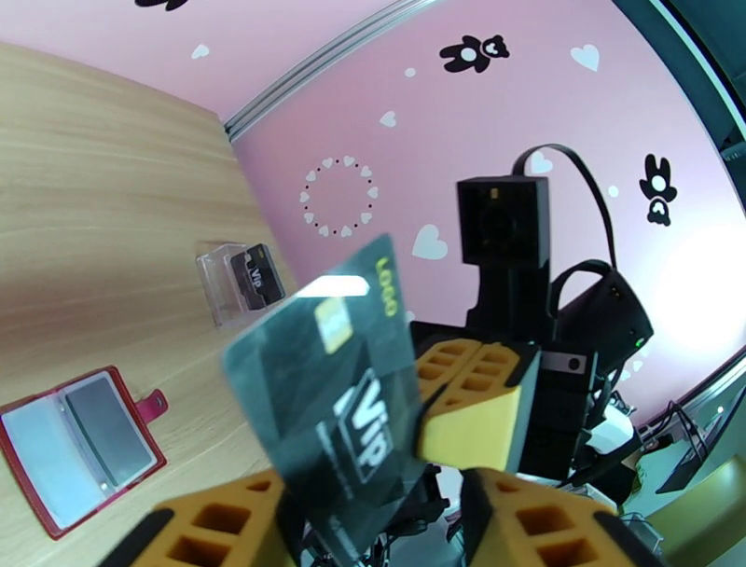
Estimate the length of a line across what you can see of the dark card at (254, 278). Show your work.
Physical size ≈ 5.7 cm
Edge pixels: (237, 285), (275, 270)
Size in pixels = √((275 - 237)² + (285 - 270)²) = 41 px
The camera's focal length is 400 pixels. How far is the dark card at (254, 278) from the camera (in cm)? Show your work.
Depth = focal length · physical size / size in pixels = 400 · 5.7 / 41 = 55.6 cm
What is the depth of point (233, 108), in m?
0.777
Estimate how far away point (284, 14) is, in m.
0.583
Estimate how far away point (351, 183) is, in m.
0.771
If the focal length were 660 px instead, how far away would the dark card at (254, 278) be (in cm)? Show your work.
Depth = focal length · physical size / size in pixels = 660 · 5.7 / 41 = 91.8 cm
